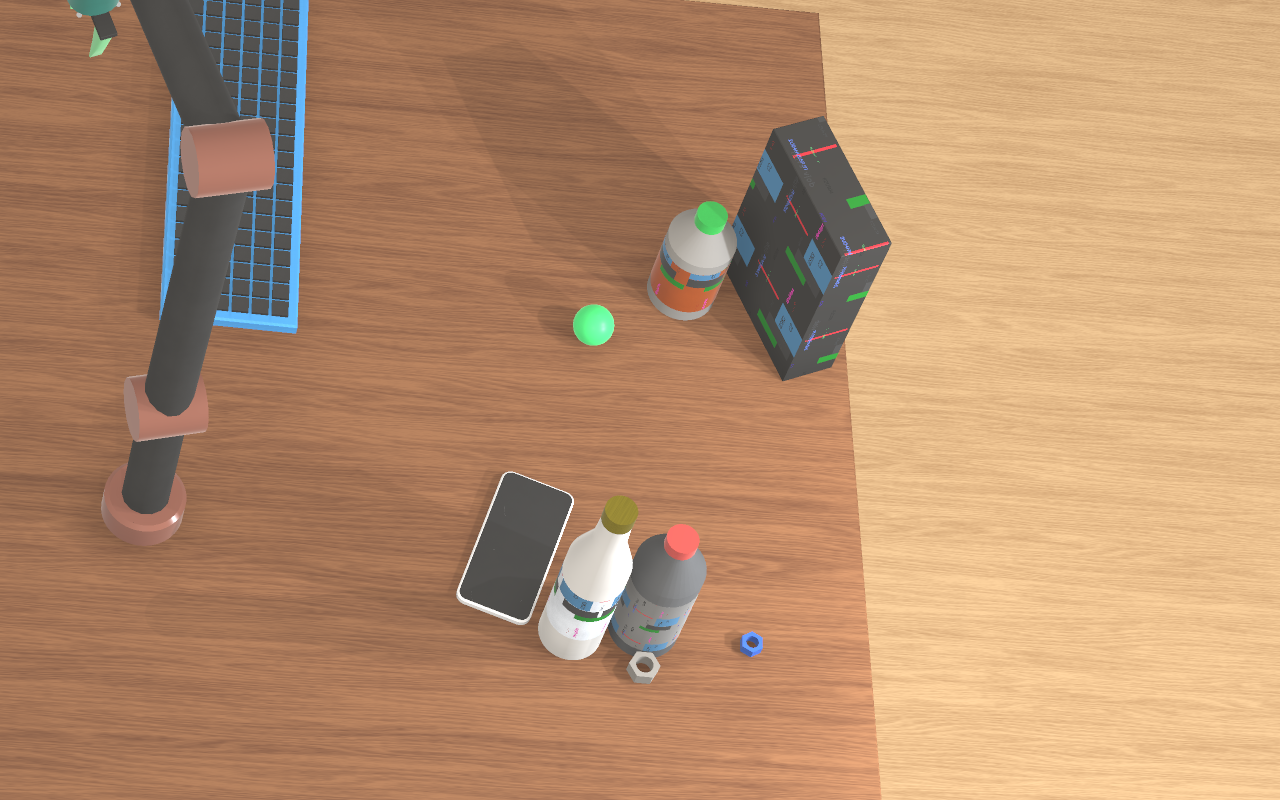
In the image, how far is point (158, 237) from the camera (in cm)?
391.0

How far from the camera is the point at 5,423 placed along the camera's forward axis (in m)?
3.770

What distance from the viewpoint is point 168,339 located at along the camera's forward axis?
3.461 metres

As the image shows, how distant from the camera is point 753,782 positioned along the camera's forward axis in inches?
147.45

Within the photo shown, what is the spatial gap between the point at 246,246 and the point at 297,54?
234 mm

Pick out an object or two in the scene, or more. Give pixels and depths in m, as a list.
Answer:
- bottle (692,262): 3.908 m

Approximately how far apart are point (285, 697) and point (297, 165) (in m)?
0.571

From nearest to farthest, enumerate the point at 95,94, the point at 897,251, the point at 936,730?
1. the point at 95,94
2. the point at 936,730
3. the point at 897,251

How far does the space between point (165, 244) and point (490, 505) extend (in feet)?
1.322

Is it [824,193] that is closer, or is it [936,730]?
[824,193]

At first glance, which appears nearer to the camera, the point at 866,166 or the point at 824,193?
the point at 824,193

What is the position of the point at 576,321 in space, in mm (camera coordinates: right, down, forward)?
(-61, -76, 3930)

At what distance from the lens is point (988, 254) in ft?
17.184

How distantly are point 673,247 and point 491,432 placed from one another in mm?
250

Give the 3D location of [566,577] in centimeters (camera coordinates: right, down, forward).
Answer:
(-6.6, 16.0, 367.2)

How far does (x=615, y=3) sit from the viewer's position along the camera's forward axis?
417.2cm

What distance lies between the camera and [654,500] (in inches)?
152.66

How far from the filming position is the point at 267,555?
375.8 cm
